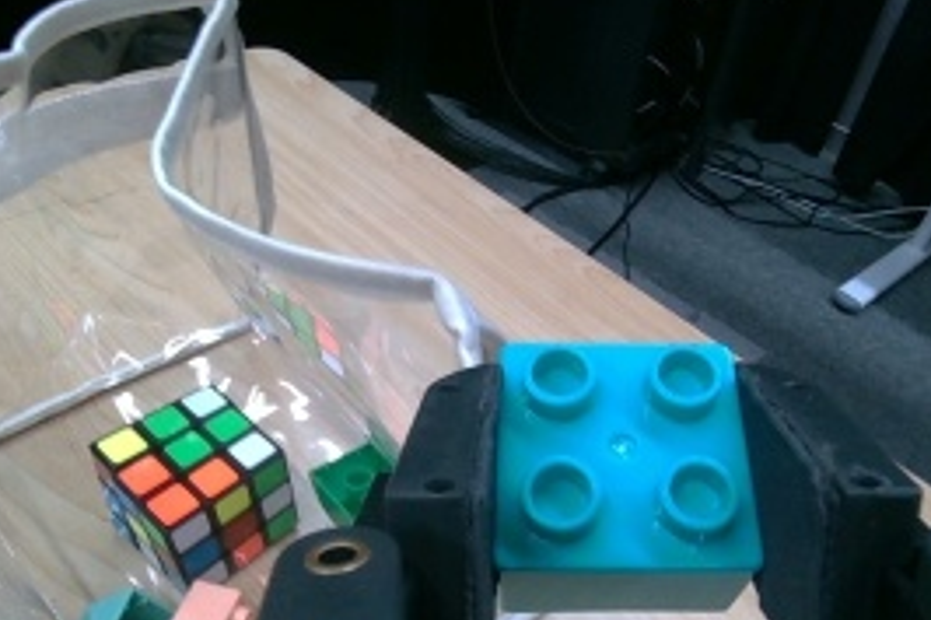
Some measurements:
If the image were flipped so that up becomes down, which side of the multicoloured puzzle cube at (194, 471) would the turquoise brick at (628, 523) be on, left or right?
right
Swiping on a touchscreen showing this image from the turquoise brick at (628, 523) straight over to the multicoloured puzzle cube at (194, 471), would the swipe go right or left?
left
